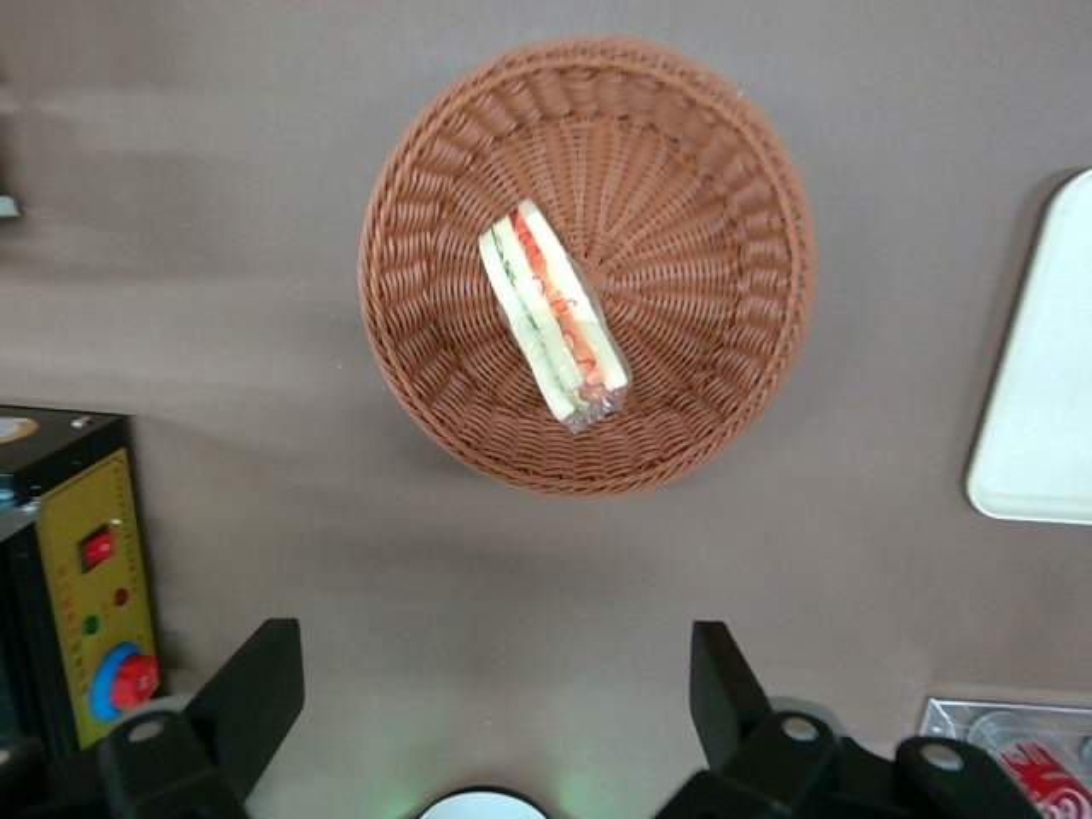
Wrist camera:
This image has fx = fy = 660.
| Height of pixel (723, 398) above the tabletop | 4.0 cm |
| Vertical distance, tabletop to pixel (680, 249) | 1.7 cm |
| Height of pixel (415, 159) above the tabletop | 5.5 cm |
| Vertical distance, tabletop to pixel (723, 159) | 3.0 cm |
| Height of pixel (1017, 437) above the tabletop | 0.0 cm |
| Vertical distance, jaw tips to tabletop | 35.1 cm |
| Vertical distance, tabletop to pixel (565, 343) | 11.0 cm |
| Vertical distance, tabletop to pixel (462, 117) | 4.7 cm |
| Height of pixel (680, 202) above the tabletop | 1.6 cm |
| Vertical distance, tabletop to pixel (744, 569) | 0.0 cm |
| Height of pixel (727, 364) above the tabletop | 2.5 cm |
